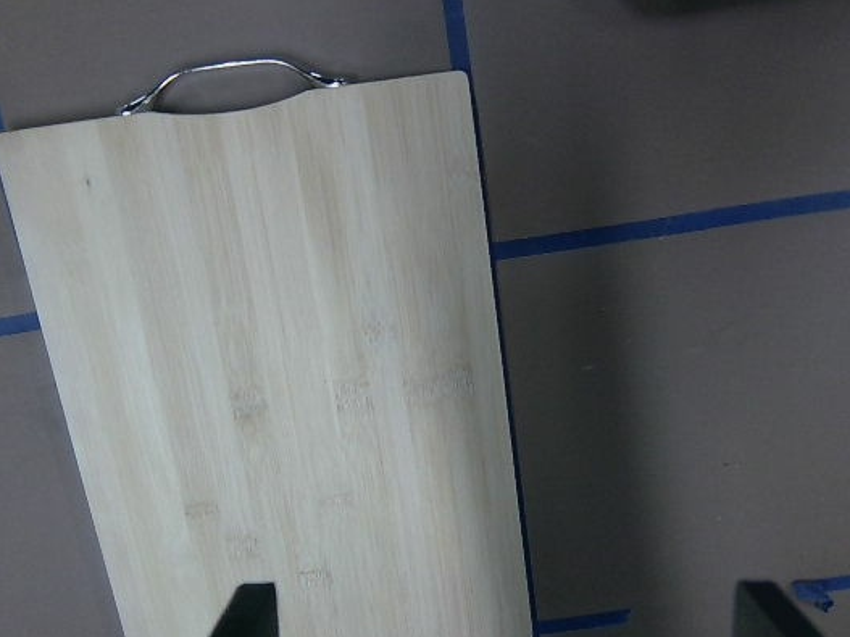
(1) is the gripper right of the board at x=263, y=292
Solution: Yes
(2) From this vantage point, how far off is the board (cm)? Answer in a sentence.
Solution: The board sits 39.6 cm from the camera.
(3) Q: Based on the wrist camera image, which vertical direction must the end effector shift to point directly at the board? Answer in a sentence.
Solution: In this camera frame, the fingers aim at the board once they move up.
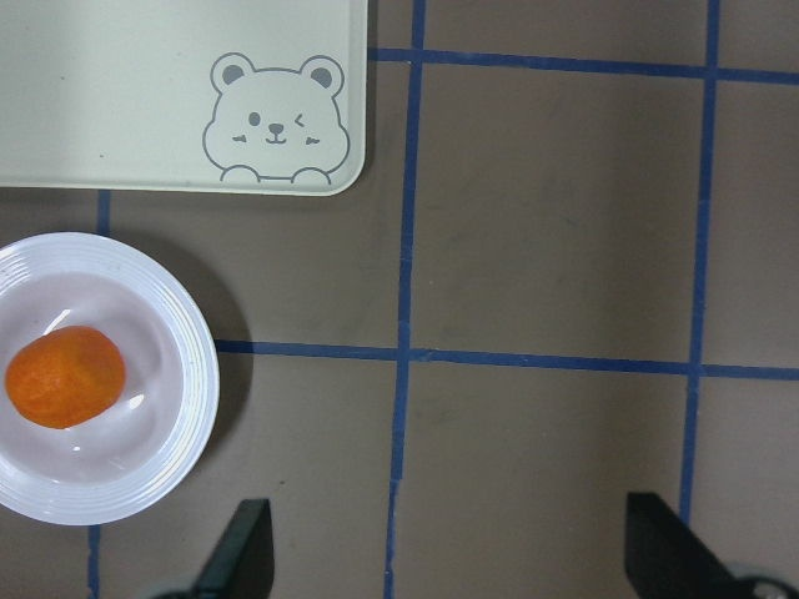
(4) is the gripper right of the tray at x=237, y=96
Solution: Yes
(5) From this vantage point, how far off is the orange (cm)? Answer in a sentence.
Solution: The orange sits 40.4 cm from the camera.
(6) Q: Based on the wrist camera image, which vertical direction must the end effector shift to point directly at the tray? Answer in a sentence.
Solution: In this camera frame, the fingers aim at the tray once they move up.
